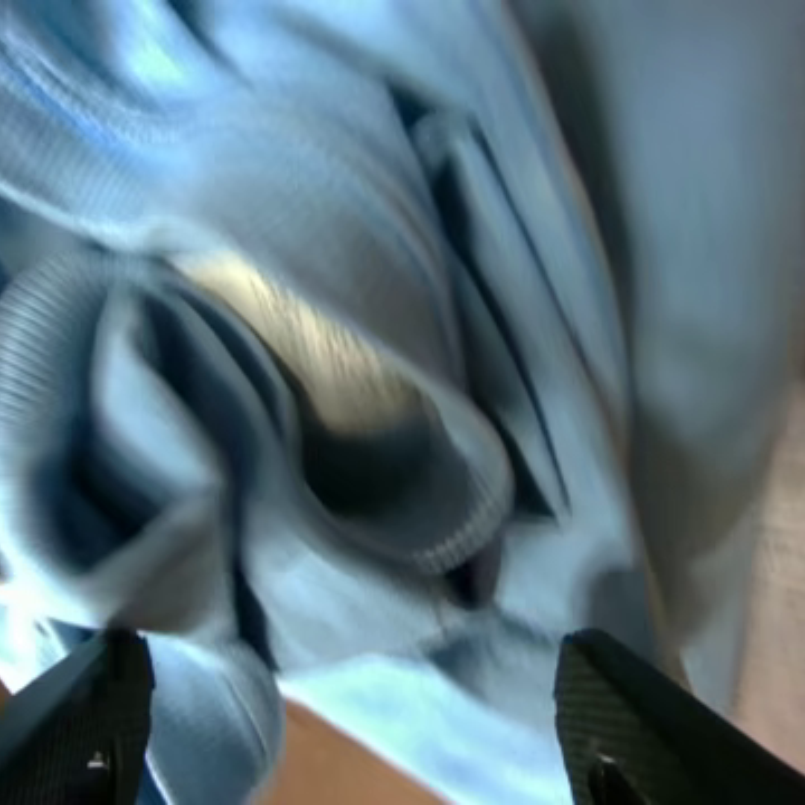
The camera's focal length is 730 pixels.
1. how much the gripper must go left-right, up-down and front-back for touching the cloth seen at (345,267)?
A: 0.1 cm left, 4.6 cm up and 2.7 cm forward B: 0.1 cm left, 4.6 cm down and 2.7 cm forward
A
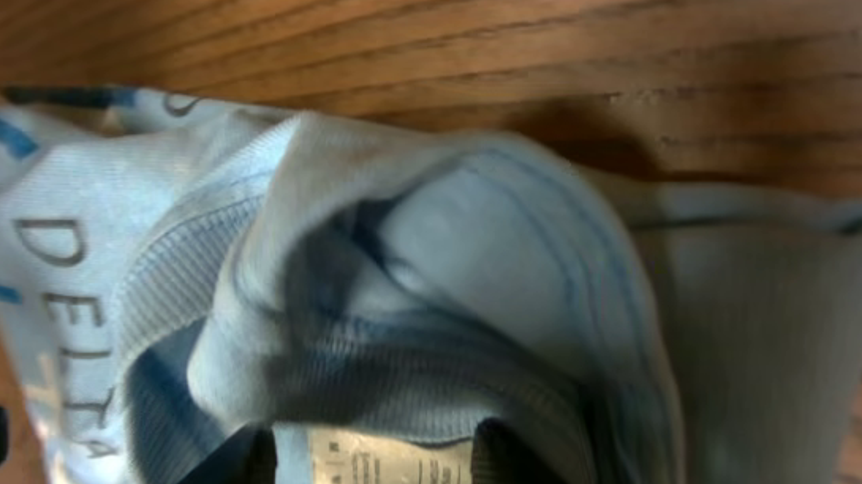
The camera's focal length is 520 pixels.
2. how much the gripper must go left-right, up-down and front-back for touching the cloth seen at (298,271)?
A: 1.3 cm left, 3.2 cm up and 1.1 cm forward B: 1.3 cm left, 3.2 cm down and 1.1 cm forward
A
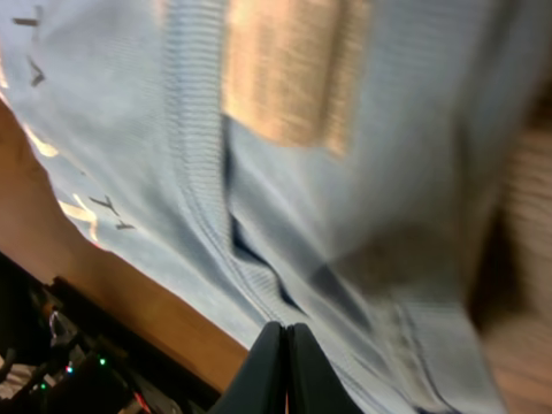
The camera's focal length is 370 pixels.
3. how much the gripper must go left-right, up-down and front-back for touching the cloth seen at (313,237)?
A: 0.7 cm right, 2.3 cm up and 1.4 cm forward B: 0.7 cm right, 2.3 cm down and 1.4 cm forward
A
